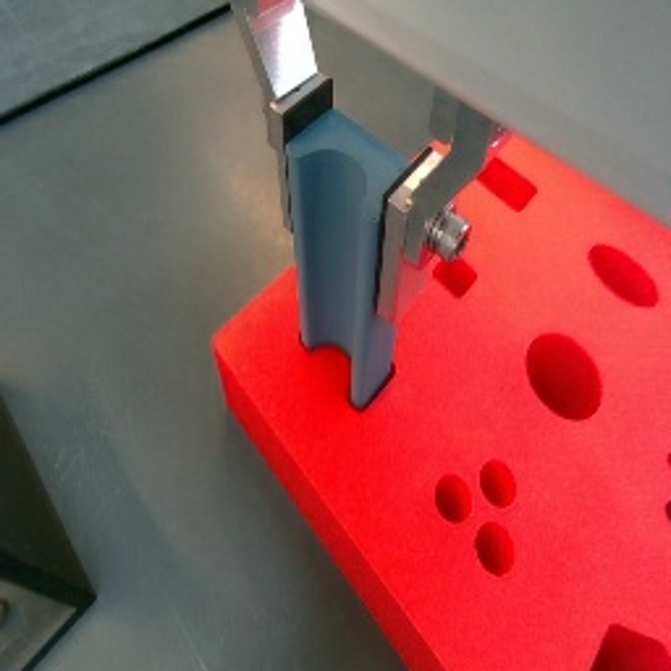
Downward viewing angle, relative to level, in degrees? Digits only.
56
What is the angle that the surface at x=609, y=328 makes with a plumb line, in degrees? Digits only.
90
